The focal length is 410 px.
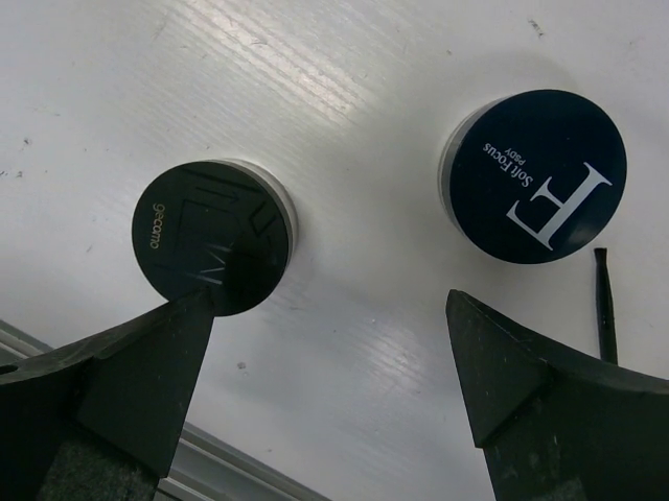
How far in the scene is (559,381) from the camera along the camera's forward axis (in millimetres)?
72

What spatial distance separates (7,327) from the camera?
0.20 metres

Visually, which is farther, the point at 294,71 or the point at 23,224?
the point at 23,224

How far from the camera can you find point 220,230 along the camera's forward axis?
15.5 cm

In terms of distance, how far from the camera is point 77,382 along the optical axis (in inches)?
2.98

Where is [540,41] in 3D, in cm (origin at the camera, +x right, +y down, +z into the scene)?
(7.7, -8.1, 15.9)

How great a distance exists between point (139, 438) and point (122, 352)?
24 millimetres

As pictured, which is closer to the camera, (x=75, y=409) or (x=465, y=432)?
(x=75, y=409)

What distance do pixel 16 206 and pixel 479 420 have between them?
211 mm

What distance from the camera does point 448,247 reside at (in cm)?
18.1

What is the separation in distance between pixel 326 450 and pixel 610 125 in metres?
0.19

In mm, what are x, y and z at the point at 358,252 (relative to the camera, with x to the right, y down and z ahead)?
(6, 2, 183)

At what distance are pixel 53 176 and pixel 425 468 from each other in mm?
228

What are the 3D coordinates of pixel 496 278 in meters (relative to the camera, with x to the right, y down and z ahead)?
(0.068, 0.014, 0.184)

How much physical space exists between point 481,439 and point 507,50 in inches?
5.57

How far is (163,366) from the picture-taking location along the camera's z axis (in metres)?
0.11

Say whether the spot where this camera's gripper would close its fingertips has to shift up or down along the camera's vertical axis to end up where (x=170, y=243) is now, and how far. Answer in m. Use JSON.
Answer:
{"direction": "up", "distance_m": 0.021}

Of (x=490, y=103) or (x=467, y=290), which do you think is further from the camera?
(x=467, y=290)

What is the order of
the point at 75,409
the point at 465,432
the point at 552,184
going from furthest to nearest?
the point at 465,432
the point at 552,184
the point at 75,409

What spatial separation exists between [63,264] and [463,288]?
187mm

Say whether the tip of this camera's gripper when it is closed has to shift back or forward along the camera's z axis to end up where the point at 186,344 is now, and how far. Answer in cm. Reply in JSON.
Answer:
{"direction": "back", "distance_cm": 2.3}

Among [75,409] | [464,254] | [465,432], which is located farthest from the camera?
[465,432]

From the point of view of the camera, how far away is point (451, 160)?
0.15 meters

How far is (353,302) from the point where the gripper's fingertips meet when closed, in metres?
0.04

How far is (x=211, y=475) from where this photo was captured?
9.02 inches

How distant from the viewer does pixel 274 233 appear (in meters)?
0.15

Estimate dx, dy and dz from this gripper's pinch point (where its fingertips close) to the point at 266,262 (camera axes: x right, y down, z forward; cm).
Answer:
(-2.4, -1.3, 1.0)
